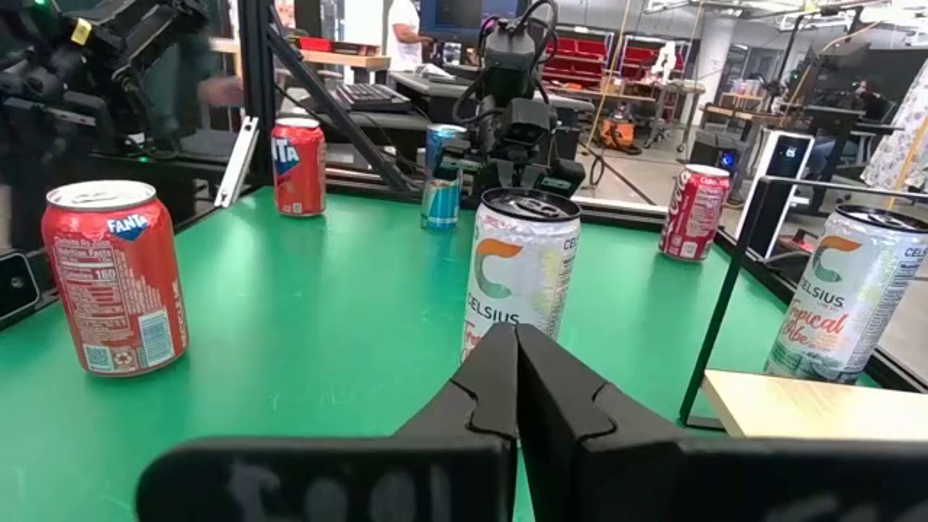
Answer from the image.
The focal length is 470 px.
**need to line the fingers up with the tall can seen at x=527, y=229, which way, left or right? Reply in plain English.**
Right, I think.

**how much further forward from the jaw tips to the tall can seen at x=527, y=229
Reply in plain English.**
About 0.133 metres.

